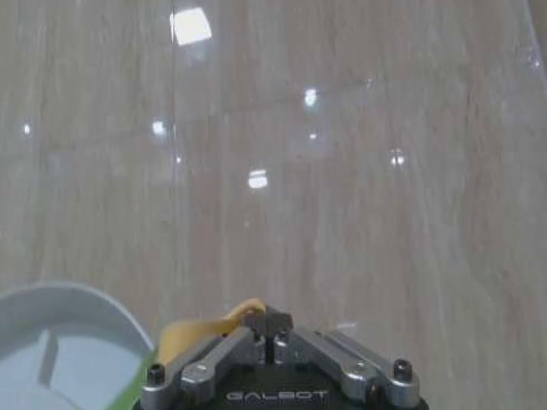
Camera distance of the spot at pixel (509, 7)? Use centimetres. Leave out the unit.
51.1

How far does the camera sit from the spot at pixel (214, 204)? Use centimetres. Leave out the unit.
51.4

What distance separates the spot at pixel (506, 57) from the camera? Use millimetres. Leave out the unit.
493

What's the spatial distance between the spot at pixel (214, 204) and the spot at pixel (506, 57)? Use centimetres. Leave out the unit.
41.7

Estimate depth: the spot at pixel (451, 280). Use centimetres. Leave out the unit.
43.9

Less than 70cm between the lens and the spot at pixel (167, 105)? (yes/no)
yes

